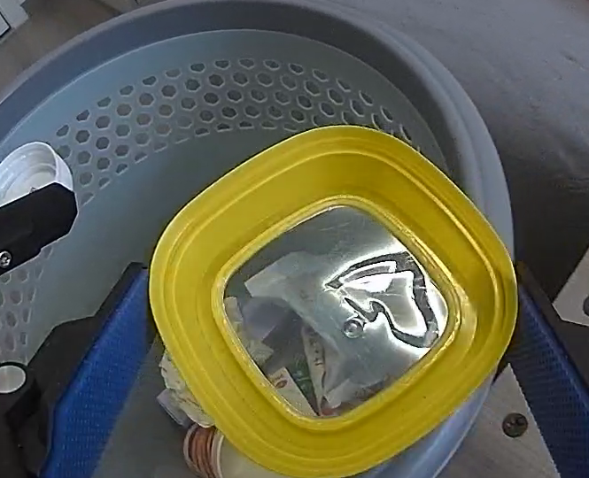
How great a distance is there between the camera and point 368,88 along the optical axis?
23.3 centimetres

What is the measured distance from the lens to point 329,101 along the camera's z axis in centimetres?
26.7

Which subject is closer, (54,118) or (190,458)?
(54,118)

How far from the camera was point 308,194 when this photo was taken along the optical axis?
133 millimetres

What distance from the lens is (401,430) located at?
4.14 inches

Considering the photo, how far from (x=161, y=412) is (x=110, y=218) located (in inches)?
6.20

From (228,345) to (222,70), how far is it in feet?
0.646

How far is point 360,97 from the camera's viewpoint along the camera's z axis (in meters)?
0.245

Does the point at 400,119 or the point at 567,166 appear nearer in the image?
the point at 400,119

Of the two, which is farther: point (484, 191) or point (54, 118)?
point (54, 118)

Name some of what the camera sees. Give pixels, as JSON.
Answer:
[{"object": "squarish yellow lid", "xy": [334, 315]}]

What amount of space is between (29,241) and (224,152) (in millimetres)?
190

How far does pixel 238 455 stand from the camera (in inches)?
12.34

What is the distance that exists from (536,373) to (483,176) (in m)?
0.085

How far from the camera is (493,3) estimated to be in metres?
0.412

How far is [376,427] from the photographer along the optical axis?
0.354ft

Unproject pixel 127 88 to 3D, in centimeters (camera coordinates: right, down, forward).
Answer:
(-9.4, -8.0, 28.5)

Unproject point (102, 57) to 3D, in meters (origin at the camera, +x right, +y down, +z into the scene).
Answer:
(-0.104, -0.093, 0.266)
